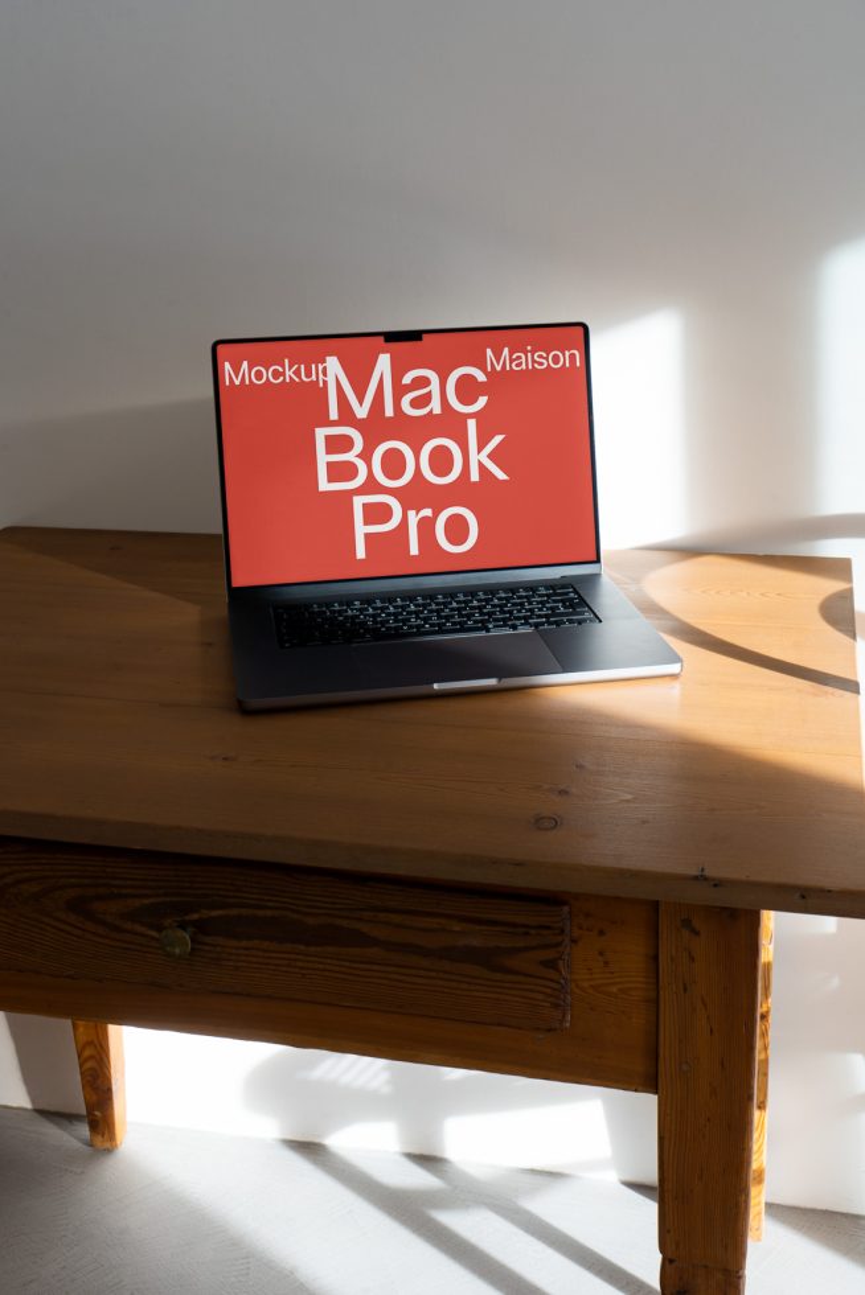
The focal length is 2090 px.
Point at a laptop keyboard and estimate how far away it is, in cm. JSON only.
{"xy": [430, 616], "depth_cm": 181.1}
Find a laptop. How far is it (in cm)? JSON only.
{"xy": [415, 518], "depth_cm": 188.4}
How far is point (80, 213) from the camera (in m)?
2.040
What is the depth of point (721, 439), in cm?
199.6
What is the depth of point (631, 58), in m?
1.887
